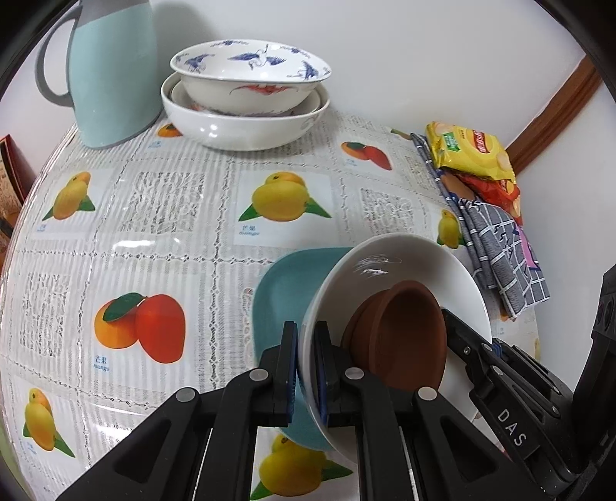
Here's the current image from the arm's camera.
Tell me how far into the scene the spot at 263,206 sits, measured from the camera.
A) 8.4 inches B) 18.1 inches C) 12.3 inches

A) 8.4 inches

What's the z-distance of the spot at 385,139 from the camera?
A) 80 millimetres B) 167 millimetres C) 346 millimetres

C) 346 millimetres

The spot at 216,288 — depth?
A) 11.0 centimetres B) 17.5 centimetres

B) 17.5 centimetres

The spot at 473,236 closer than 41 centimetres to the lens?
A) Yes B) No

A) Yes

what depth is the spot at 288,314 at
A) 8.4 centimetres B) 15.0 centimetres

B) 15.0 centimetres

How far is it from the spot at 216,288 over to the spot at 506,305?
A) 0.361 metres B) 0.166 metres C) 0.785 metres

A) 0.361 metres

